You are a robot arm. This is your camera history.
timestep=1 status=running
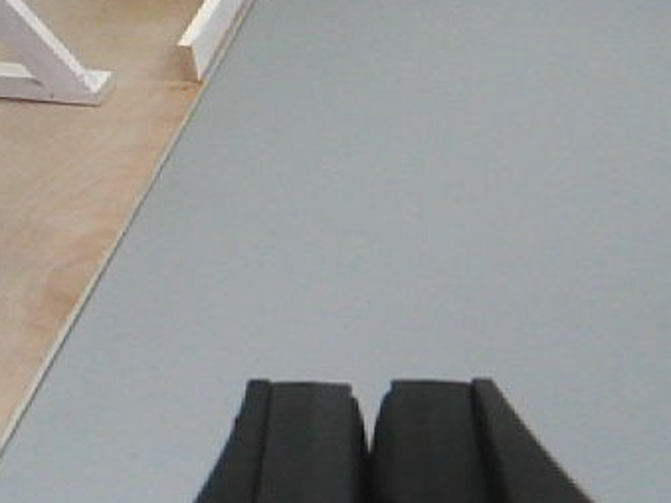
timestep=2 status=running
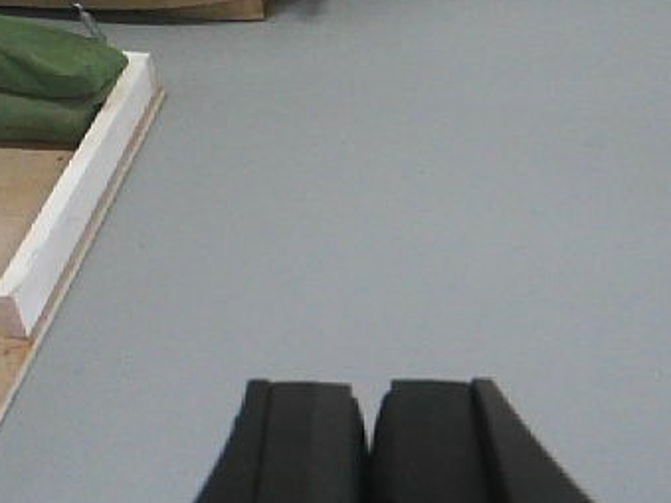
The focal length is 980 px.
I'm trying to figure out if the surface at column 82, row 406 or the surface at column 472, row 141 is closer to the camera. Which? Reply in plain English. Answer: When the surface at column 82, row 406 and the surface at column 472, row 141 are compared by distance to the camera, the closer is the surface at column 82, row 406.
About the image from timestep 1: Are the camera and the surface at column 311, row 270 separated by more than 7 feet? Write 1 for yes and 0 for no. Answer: 0
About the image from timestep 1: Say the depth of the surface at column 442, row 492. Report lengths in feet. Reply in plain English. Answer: The surface at column 442, row 492 sits 0.4 feet from the camera.
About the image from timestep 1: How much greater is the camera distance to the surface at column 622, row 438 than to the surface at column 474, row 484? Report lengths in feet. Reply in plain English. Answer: The extra depth of the surface at column 622, row 438 over the surface at column 474, row 484 is 3.7 feet.
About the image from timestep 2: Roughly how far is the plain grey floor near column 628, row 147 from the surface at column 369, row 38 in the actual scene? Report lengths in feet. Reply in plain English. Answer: The plain grey floor near column 628, row 147 and the surface at column 369, row 38 sit about 2.0 feet from each other.
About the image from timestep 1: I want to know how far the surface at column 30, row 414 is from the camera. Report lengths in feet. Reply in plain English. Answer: The surface at column 30, row 414 appears at a camera distance of 4.3 feet.
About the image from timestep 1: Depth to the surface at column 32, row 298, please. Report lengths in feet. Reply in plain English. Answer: The surface at column 32, row 298 is at a depth of 4.8 feet.
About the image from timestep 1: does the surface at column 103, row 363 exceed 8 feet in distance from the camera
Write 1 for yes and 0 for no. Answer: 0
